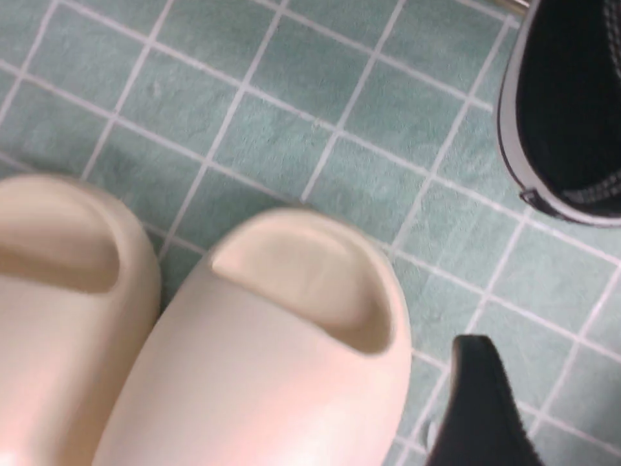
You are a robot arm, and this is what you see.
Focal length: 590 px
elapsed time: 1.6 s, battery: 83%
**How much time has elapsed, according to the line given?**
The elapsed time is 1.6 s.

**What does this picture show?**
A pair of cream slip-on shoes and part of a black shoe with a pale edge sit on a grey-green tiled floor, with a dark blurry shape at the bottom edge.

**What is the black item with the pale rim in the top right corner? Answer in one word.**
Shoe

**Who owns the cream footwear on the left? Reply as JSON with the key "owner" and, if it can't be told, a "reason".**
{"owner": null, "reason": "The photo doesn't show who the footwear belongs to."}

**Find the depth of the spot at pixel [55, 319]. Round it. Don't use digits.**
Twenty-four centimetres.

